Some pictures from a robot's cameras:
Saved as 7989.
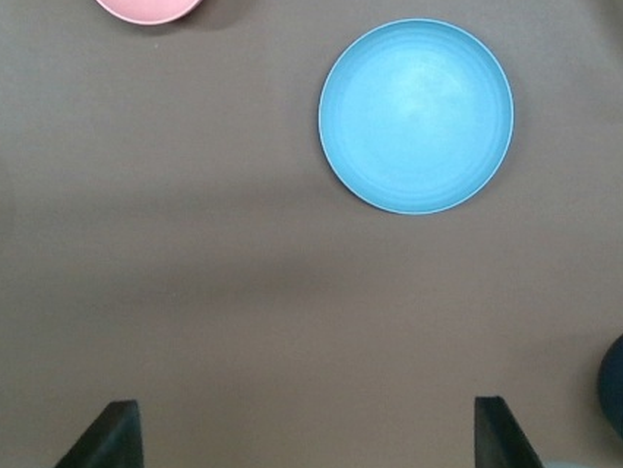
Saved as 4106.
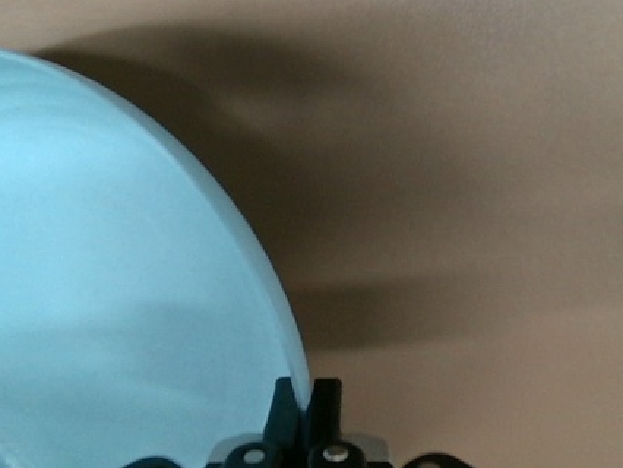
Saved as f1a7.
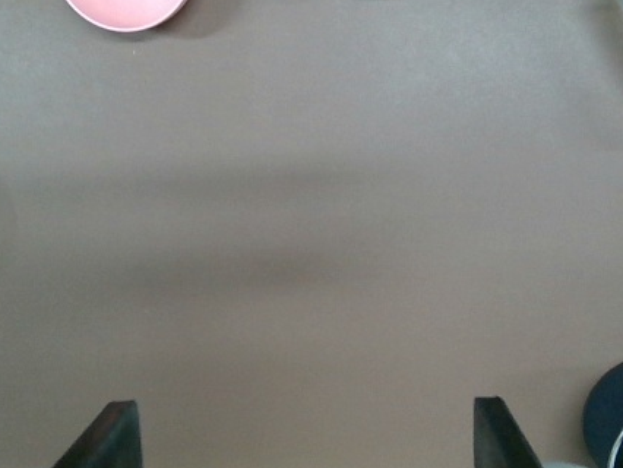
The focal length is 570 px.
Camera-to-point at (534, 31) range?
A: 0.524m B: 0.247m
A
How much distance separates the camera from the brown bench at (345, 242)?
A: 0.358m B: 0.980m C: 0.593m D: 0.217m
C
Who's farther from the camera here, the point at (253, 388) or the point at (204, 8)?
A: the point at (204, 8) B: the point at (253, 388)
B
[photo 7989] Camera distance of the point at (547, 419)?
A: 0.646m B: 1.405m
A
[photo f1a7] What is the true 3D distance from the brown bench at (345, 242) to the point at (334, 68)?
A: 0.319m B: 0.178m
B
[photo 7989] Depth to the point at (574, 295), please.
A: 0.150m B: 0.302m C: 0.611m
C
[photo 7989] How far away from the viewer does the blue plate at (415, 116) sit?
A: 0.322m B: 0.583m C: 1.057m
B
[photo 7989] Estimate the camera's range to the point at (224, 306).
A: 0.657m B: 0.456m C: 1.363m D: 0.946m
A
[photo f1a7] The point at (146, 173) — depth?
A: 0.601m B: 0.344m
A
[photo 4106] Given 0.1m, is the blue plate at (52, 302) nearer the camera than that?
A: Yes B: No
B
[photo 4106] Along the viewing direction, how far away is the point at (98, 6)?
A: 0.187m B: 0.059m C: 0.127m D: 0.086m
A
